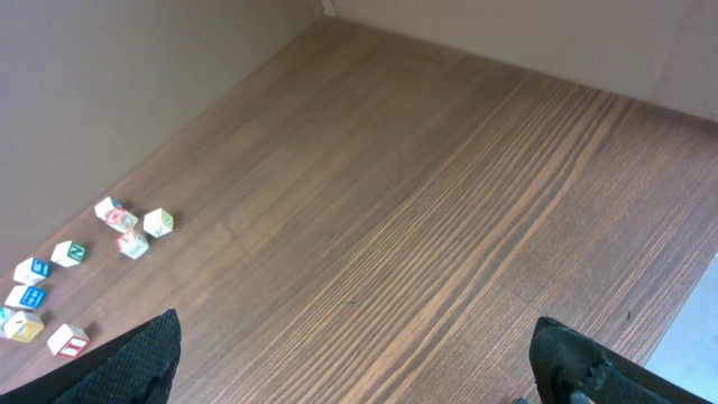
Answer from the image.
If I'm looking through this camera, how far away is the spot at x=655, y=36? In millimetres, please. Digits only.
419

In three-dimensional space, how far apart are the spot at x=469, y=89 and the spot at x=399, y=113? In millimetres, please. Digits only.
114

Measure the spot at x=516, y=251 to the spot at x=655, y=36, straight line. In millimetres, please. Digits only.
301

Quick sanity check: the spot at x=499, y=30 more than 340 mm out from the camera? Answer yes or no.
yes

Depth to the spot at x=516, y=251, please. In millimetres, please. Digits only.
403

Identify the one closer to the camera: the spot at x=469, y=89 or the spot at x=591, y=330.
spot at x=591, y=330

